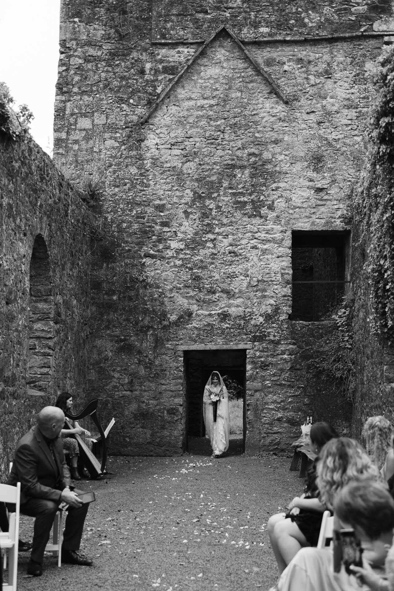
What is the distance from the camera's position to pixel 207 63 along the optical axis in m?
12.8

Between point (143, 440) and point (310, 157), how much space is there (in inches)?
216

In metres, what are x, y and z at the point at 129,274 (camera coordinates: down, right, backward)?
(-0.35, -1.13, -12.43)

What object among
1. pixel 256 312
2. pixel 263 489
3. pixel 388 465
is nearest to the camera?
pixel 388 465

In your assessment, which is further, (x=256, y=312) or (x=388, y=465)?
(x=256, y=312)

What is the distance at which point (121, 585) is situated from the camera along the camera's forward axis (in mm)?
4795

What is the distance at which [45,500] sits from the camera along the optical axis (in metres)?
5.19

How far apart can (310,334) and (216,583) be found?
7.48 m

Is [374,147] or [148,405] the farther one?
[148,405]

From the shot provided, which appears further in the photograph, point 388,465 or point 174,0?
point 174,0

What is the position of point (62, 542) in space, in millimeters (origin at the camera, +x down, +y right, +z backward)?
(1781, -969, -5340)

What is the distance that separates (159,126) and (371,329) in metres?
5.47

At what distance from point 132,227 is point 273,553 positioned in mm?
7738

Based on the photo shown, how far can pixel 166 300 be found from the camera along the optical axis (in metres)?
12.3

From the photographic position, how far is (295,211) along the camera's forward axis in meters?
12.3

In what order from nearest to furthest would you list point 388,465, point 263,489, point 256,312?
point 388,465
point 263,489
point 256,312

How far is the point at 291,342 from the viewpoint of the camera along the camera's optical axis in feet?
39.5

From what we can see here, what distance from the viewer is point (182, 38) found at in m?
12.9

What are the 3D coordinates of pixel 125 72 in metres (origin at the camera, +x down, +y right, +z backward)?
(-3.89, -1.24, -12.94)

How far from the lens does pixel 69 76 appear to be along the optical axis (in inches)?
510

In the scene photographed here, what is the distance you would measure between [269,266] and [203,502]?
5238 mm

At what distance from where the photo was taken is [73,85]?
12924 mm

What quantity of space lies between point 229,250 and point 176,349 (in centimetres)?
185
